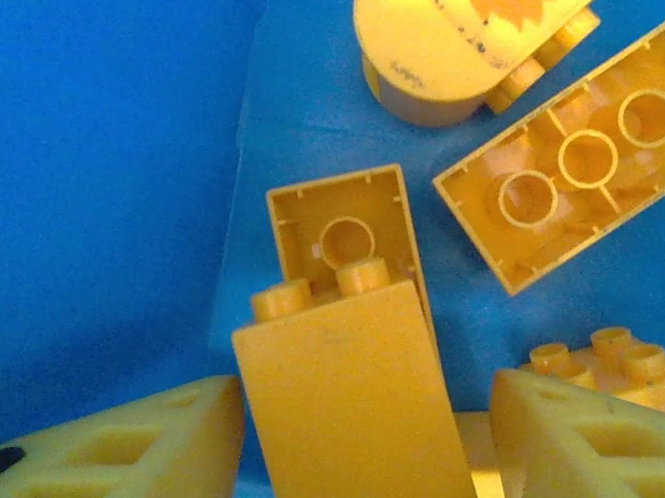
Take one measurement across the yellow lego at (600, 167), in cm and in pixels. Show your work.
True size ≈ 3.1 cm
Endpoints: (553, 98), (633, 216)
Size in the image = √((633 − 553)² + (216 − 98)²) = 143 px
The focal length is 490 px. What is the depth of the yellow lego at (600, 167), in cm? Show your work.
Depth = focal length × true size ÷ size in the image = 490 × 3.1 ÷ 143 = 10.6 cm
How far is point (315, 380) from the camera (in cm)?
7.8
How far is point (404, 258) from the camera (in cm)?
11.6
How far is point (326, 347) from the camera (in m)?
0.078
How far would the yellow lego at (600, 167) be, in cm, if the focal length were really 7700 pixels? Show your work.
Depth = focal length × true size ÷ size in the image = 7700 × 3.1 ÷ 143 = 166.9 cm
